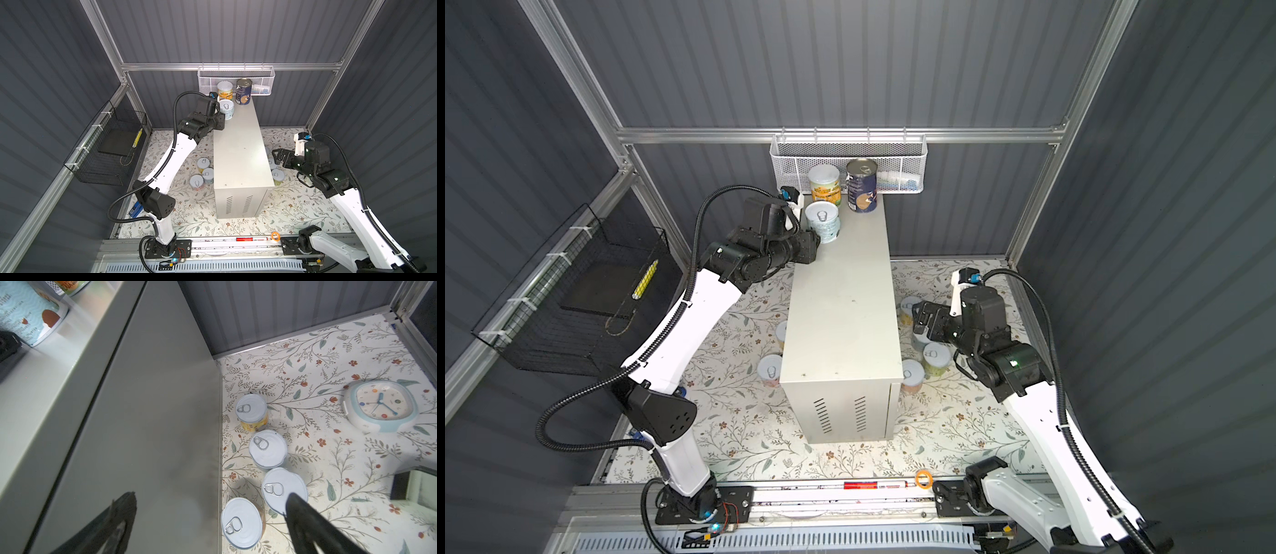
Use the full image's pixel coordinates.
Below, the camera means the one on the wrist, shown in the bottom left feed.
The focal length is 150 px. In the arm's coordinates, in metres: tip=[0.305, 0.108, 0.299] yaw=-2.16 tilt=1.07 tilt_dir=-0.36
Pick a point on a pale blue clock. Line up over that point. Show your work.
Pale blue clock: at (380, 405)
Spot straight below the gripper: (257, 510)
Offset right in the picture ≈ 0.258 m
Offset up in the picture ≈ 0.161 m
Picture right, in the arm's axes = (cos(yaw), sin(yaw)) = (cos(-2.16), sin(-2.16)) = (-0.556, -0.831)
Picture up, in the arm's axes = (-sin(yaw), cos(yaw)) = (0.831, -0.556)
Move = offset right × picture right + offset up × picture up = 0.258 × (-0.556, -0.831) + 0.161 × (0.831, -0.556) = (-0.010, -0.304) m
Target = tip + move = (0.305, 0.108) + (-0.010, -0.304) = (0.295, -0.196) m
Distance to move = √((-0.010)² + (-0.304)²) = 0.304 m
Lined up before the move (within 0.02 m)? 0.304 ≥ 0.02, so no
